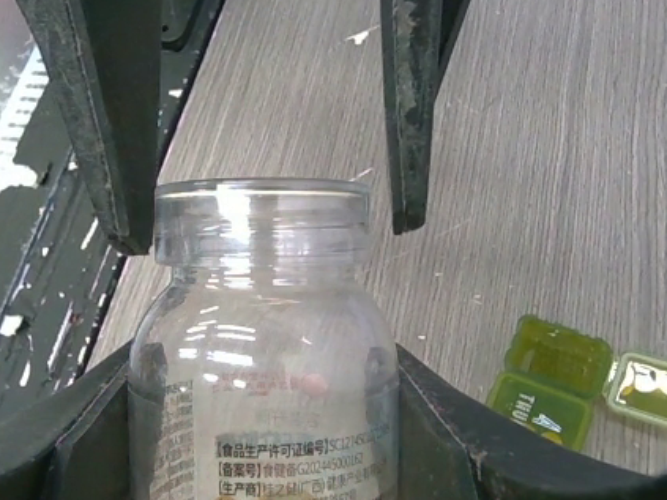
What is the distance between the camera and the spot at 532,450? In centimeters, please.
8.2 centimeters
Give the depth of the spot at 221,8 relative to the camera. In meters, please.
0.426 meters
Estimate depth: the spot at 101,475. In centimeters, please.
9.6 centimeters
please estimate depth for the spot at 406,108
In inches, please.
4.2 inches
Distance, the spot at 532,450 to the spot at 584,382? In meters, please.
0.210 meters
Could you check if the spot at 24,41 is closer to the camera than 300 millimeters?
No
